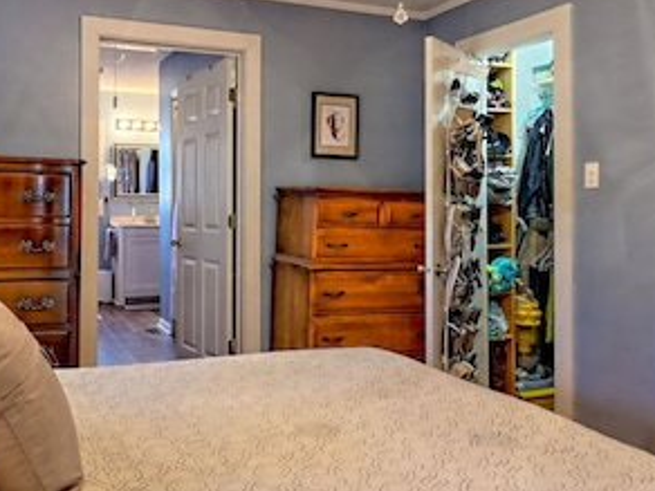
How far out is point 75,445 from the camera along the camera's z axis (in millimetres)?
1176

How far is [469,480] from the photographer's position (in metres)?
1.31

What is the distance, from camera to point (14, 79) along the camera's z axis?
317 centimetres

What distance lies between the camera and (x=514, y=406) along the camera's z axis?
1.80 metres

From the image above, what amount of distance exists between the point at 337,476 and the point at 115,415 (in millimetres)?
607

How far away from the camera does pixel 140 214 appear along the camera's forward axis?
803 centimetres

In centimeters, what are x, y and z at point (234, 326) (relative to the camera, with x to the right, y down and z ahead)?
(-56, 47, 387)

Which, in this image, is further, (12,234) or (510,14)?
(510,14)

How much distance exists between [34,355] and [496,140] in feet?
11.8

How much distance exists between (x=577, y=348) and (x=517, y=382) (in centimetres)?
100

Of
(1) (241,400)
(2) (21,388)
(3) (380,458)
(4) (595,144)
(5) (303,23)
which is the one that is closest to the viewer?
(2) (21,388)

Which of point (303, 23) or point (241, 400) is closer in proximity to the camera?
point (241, 400)

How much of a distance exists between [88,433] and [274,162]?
2584mm

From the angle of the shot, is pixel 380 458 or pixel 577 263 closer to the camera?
pixel 380 458

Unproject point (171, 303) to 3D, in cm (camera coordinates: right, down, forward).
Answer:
(-138, 51, 572)

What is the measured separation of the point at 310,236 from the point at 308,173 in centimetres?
61

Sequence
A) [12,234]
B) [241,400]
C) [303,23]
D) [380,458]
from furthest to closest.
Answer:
[303,23]
[12,234]
[241,400]
[380,458]

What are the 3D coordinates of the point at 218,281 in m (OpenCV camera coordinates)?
(-0.68, 0.21, 4.01)

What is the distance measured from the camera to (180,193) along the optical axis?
477 cm

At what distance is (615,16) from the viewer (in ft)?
10.1

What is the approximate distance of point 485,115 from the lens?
12.8 feet

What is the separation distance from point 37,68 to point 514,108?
115 inches

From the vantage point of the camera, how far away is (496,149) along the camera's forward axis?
425 cm
